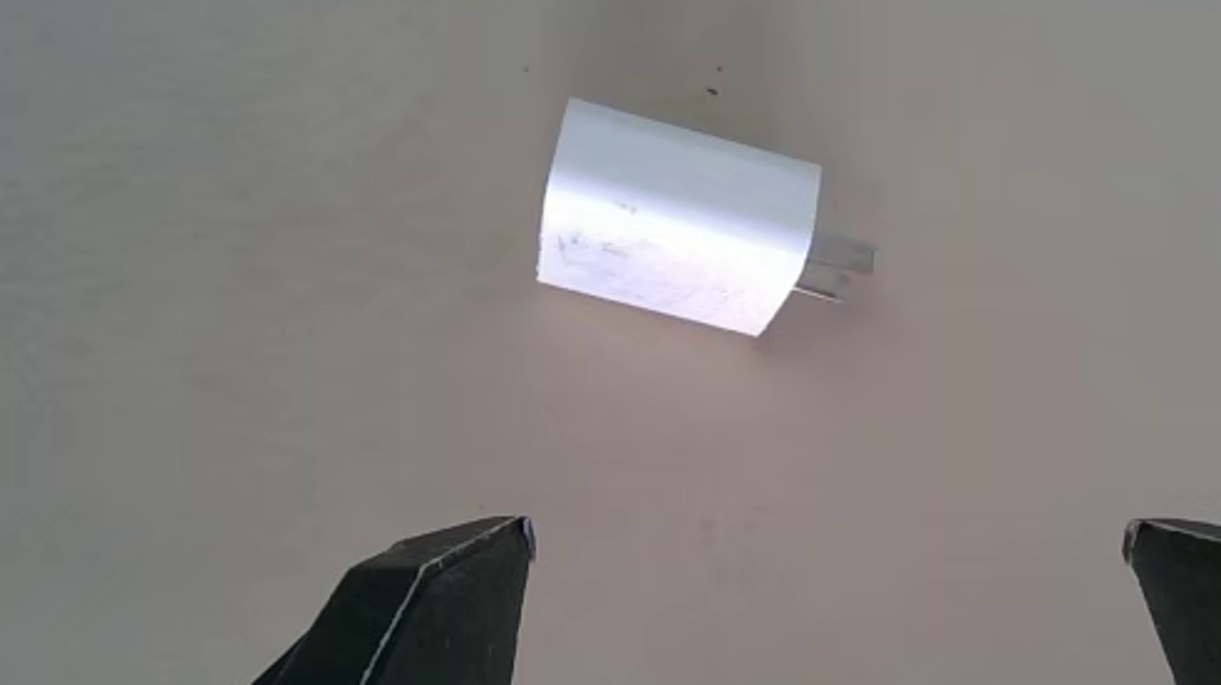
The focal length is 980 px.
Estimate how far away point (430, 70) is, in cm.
20.4
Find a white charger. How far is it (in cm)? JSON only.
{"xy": [663, 219], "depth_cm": 17.1}
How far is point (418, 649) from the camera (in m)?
0.071
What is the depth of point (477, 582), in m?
0.087
